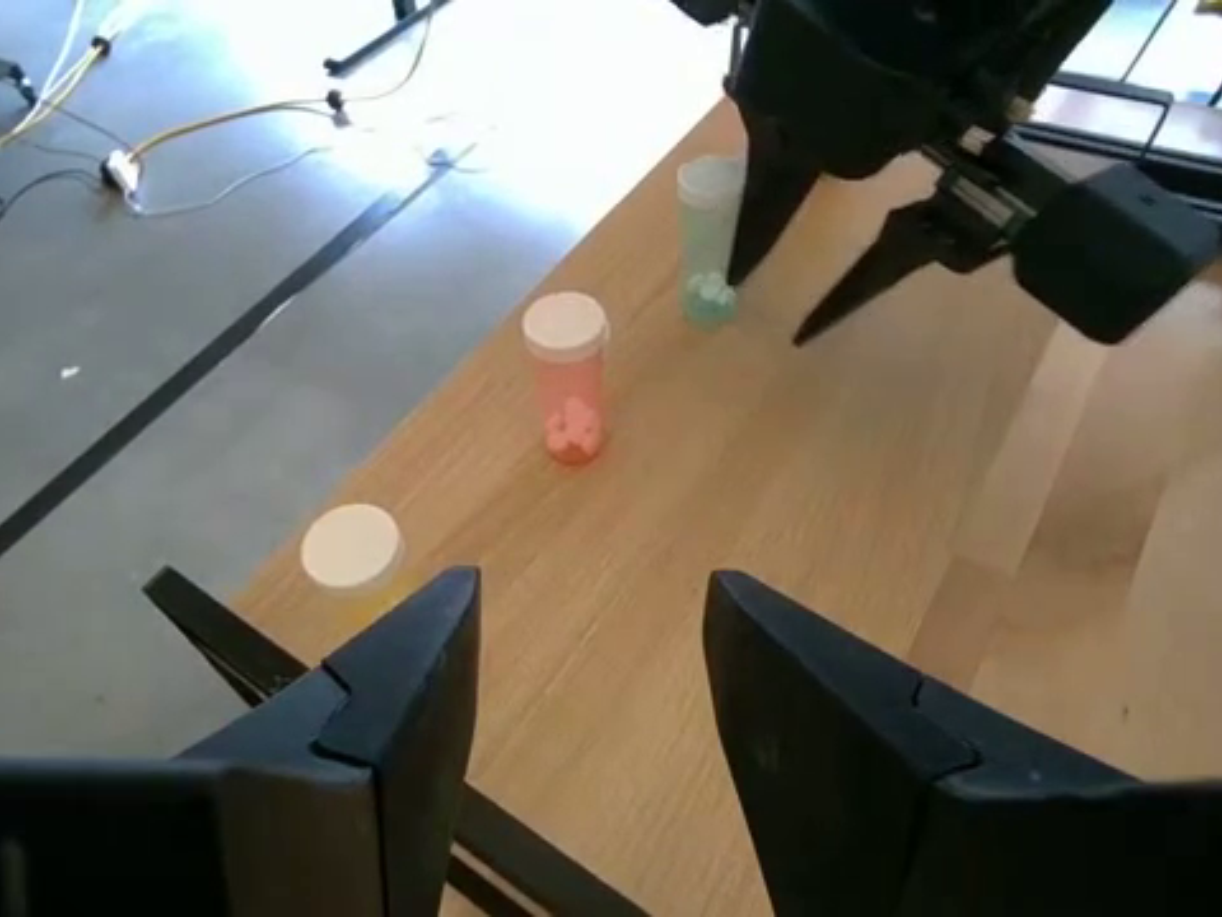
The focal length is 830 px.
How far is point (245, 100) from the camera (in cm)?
283.4
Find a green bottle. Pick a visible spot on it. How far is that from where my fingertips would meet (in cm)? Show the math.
Where the fingertips would meet: pixel (597, 611), depth ≈ 11.0 cm
Green bottle: pixel (711, 240), depth ≈ 32.7 cm
Ahead = object depth − fingertip depth = 32.7 − 11.0 = 21.7 cm
Right of the fingertips ≈ 6.5 cm
Down from the fingertips ≈ -10.9 cm
Straight-line distance = √(ahead² + right² + down²) = √(21.7² + 6.5² + (-10.9)²) = 25.1 cm
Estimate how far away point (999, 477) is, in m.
0.461
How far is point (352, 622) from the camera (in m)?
0.256
